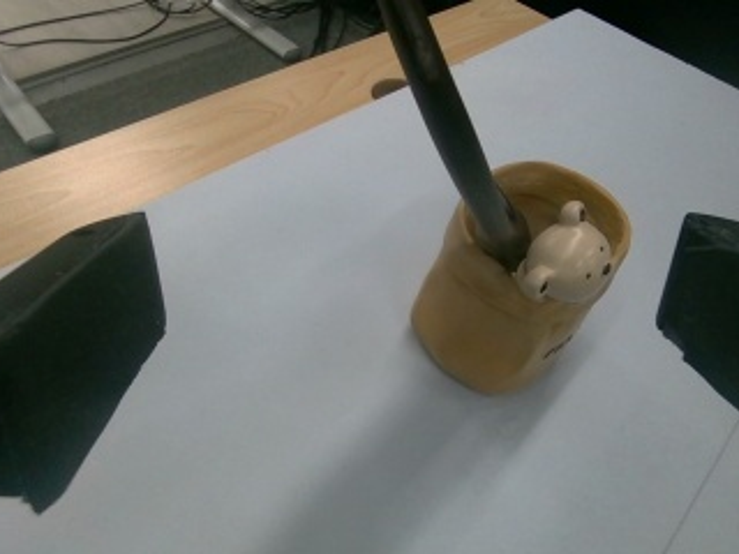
Q: For my depth test, please say which of the spot at pixel (675,490) and the tan cup at (513,301) is the farther object. Tell me briefly.
A: I'd go with the spot at pixel (675,490).
Q: Can you tell me whether the spot at pixel (700,259) or the spot at pixel (407,225) is closer to the camera? Tell me briefly.
A: Looks like the spot at pixel (700,259).
Q: The tan cup at (513,301) and the spot at pixel (102,458): distance? Tell me briefly.
A: Close to 0.175 metres.
Q: Q: distance between the spot at pixel (10,72) and the spot at pixel (513,93)? Tell me briefly.
A: They're about 1.510 metres apart.
Q: Depth estimate for the spot at pixel (513,93), please. Tell me briefly.
A: Close to 0.403 metres.
Q: How far does the camera sit from the spot at pixel (65,188)? Tell me briefly.
A: Somewhere near 0.317 metres.
